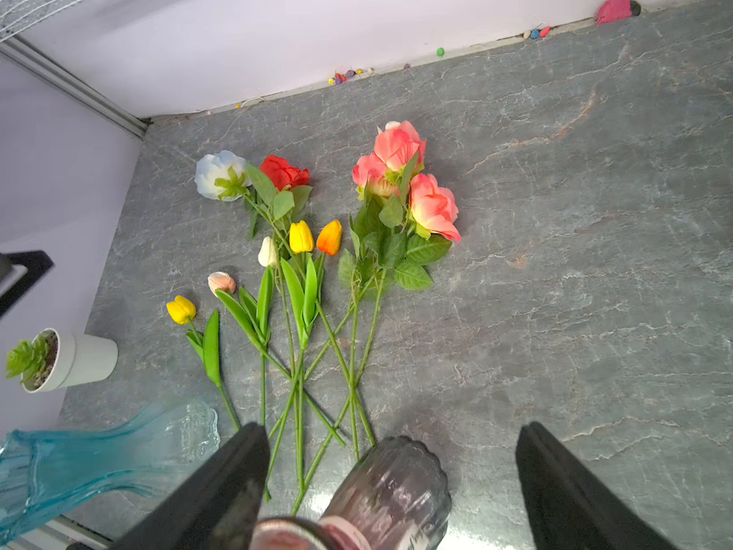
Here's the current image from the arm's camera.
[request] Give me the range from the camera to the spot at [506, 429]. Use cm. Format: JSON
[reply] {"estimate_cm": 31.7}
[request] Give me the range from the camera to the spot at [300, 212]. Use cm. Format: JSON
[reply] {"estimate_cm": 47.6}
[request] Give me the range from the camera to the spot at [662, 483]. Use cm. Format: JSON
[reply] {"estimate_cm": 25.9}
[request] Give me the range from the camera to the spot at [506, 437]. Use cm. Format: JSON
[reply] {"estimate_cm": 31.6}
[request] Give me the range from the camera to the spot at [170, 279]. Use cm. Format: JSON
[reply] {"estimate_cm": 58.4}
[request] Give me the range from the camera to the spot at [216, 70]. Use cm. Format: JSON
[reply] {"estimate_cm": 56.6}
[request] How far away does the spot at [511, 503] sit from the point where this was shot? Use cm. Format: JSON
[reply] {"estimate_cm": 30.2}
